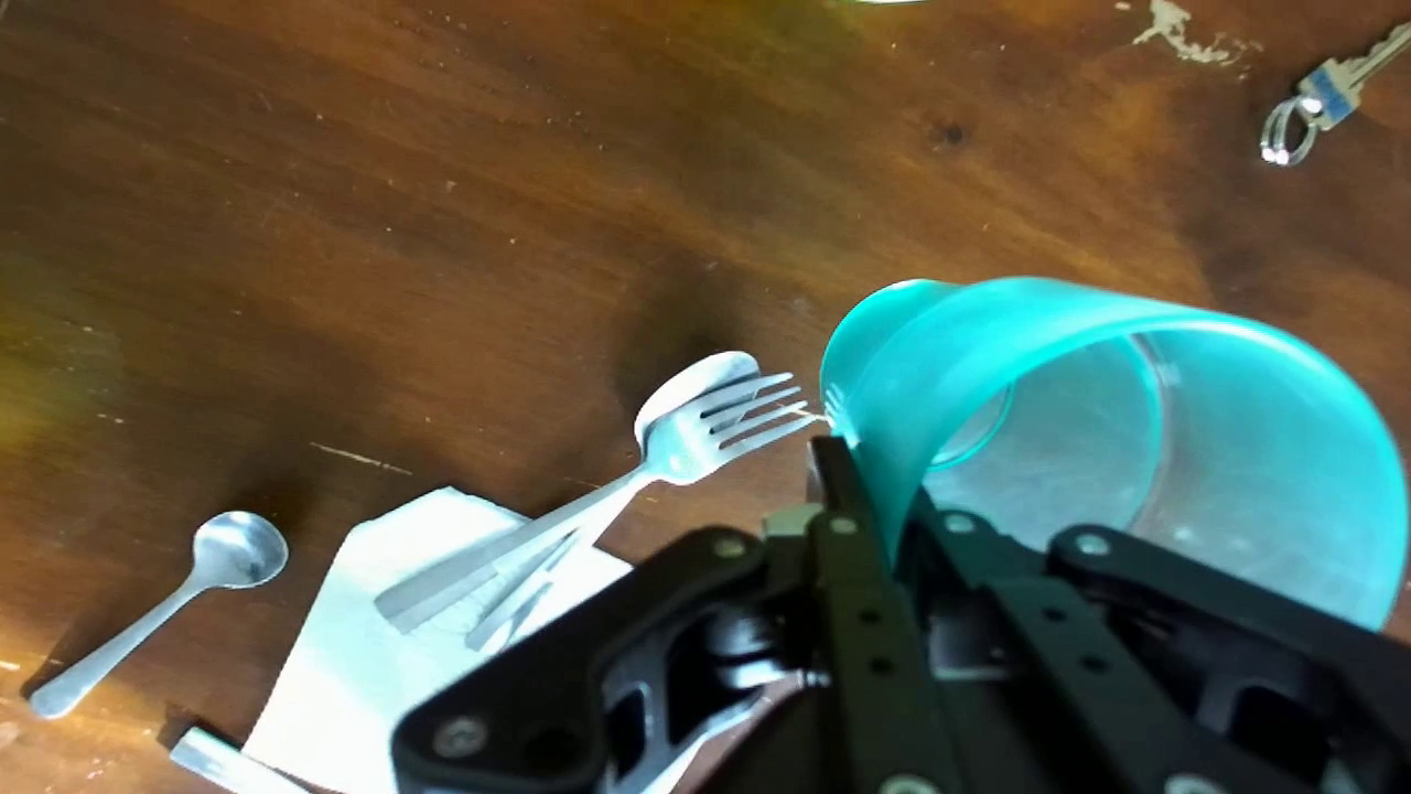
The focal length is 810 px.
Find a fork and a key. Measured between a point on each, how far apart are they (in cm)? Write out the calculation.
Fork: at (689, 441), depth ≈ 30.1 cm
Key: at (1328, 93), depth ≈ 29.4 cm
Offset in the image plane ≈ 26.5 cm
Depth offset = 30.1 − 29.4 = 0.7 cm
Straight-line distance = √(offset in the image plane² + depth offset²) = √(26.5² + 0.7²) = 26.5 cm
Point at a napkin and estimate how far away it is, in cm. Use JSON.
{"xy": [364, 651], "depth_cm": 31.4}
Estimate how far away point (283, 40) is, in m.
0.255
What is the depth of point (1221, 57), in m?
0.291
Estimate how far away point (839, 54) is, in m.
0.275
